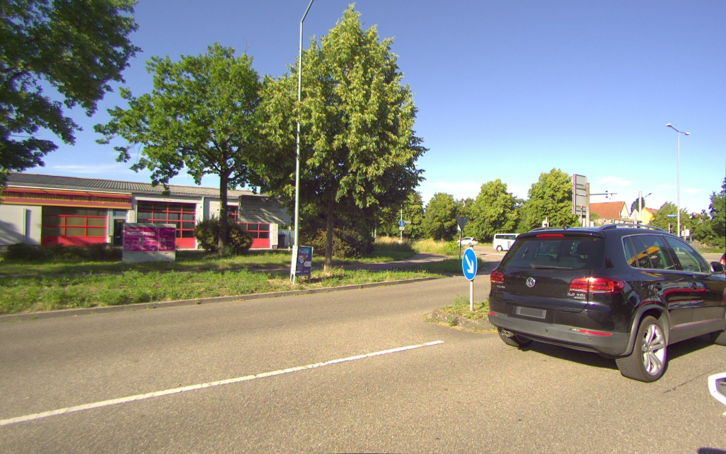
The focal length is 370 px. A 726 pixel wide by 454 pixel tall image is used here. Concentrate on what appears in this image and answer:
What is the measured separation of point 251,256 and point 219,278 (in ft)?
25.4

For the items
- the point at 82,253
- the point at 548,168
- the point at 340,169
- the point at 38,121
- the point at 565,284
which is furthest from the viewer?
the point at 548,168

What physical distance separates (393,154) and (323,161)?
246 centimetres

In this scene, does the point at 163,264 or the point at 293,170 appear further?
the point at 163,264

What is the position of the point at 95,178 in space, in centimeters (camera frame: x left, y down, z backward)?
(2238, -413, -3080)

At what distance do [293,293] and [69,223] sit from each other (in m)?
23.4

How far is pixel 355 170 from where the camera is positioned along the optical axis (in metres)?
12.4

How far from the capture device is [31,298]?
793 cm

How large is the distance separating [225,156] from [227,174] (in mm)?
980

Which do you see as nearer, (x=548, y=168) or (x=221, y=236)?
(x=221, y=236)

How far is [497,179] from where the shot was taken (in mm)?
69660

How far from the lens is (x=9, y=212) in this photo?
2327cm

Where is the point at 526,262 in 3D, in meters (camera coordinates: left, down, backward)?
(-1.95, 0.38, -4.53)

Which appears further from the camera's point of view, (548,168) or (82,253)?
(548,168)

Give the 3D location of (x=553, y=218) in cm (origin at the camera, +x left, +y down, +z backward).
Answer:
(-3014, -180, -5995)

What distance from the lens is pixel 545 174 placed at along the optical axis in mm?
61785

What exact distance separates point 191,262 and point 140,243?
227cm

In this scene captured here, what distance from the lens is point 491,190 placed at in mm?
69103

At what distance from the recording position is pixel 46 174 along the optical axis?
2848 cm

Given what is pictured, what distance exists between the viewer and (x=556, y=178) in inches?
2378

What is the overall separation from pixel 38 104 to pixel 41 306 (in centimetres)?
466

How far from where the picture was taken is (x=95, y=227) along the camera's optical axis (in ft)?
84.9

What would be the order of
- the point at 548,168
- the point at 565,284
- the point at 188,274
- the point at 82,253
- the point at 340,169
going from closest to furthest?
the point at 565,284, the point at 188,274, the point at 340,169, the point at 82,253, the point at 548,168
